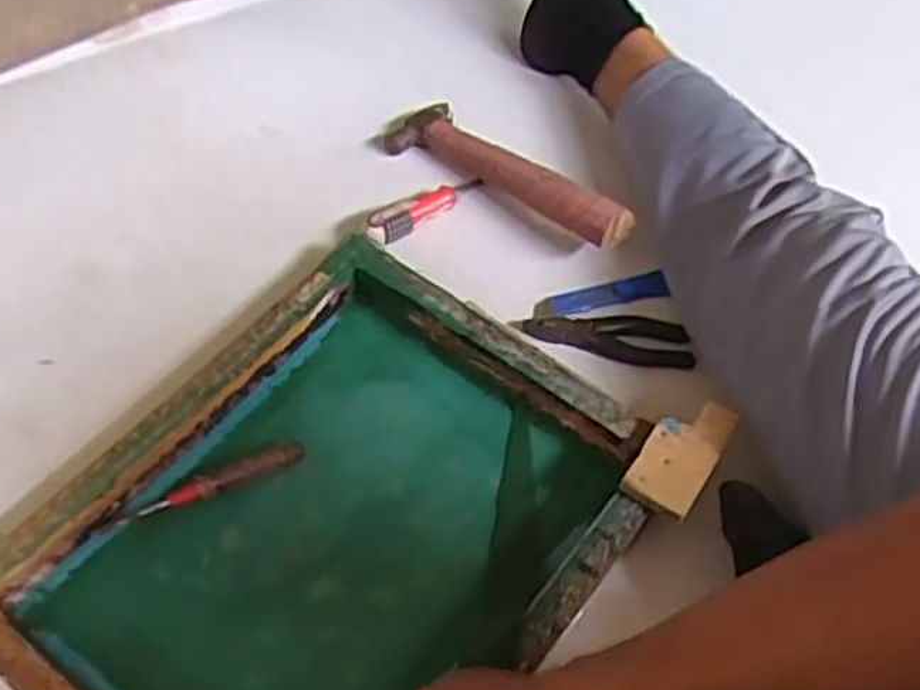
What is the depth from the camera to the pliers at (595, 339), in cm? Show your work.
Opposite edges: (514, 325), (696, 358)
Real size parallel to the image plane ≈ 16.3 cm
Size in pixels = sqrt((696 - 514)^2 + (358 - 325)^2) = 185 px
Focal length ≈ 830 px
Distance = focal length * real size / size in pixels = 830 * 16.3 / 185 = 73.1 cm
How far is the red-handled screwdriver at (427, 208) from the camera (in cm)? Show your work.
Opposite edges: (368, 235), (479, 180)
Real size parallel to the image plane ≈ 11.7 cm
Size in pixels = sqrt((479 - 368)^2 + (235 - 180)^2) = 124 px
Distance = focal length * real size / size in pixels = 830 * 11.7 / 124 = 78.3 cm
